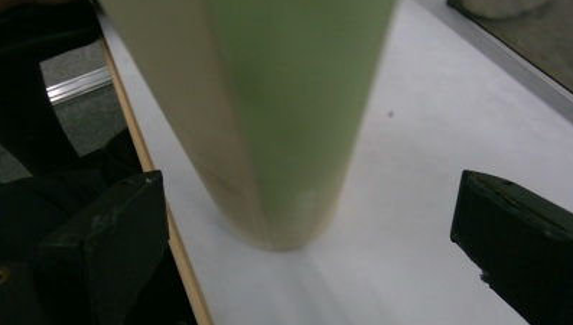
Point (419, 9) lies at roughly 30.6 cm from the camera.
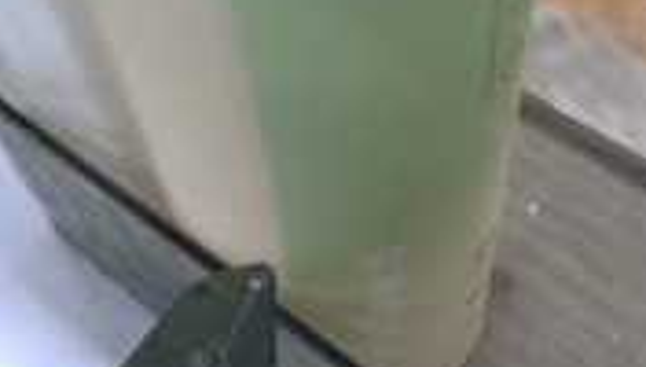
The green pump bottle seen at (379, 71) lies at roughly 12.1 cm from the camera.
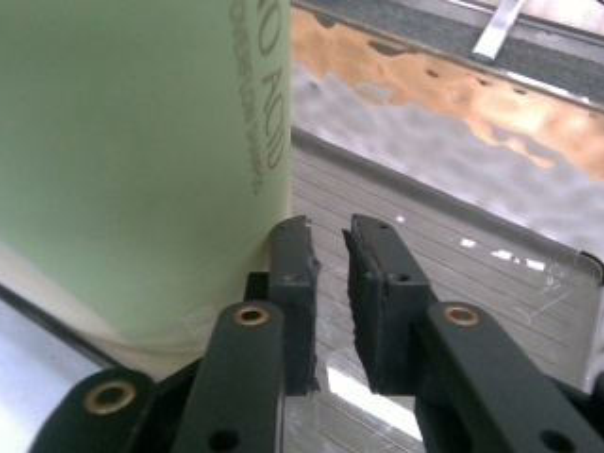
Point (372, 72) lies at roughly 18.1 cm from the camera.
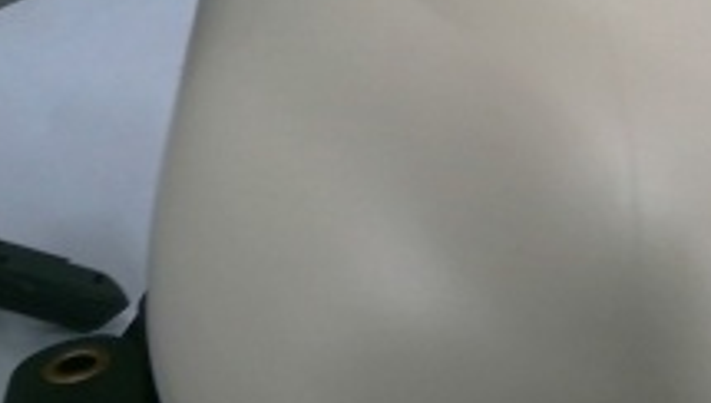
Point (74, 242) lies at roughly 25.9 cm from the camera.
